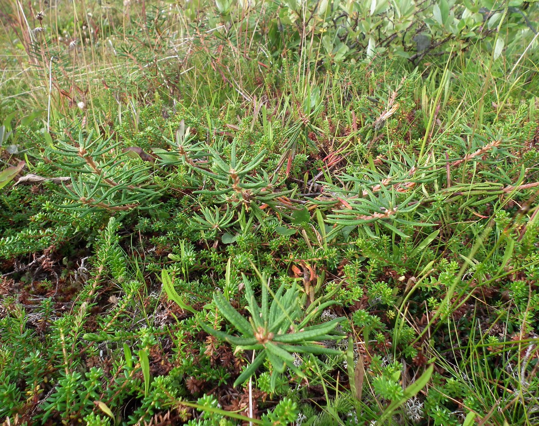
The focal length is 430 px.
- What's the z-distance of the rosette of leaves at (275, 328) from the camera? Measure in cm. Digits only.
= 15.0
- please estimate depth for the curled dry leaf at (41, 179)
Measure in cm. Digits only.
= 28.4
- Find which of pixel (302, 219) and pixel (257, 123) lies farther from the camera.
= pixel (257, 123)
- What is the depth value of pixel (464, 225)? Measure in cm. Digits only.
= 24.0
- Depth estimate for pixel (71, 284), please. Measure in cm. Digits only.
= 23.6
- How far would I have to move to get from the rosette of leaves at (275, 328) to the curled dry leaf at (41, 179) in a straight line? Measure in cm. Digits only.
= 21.2
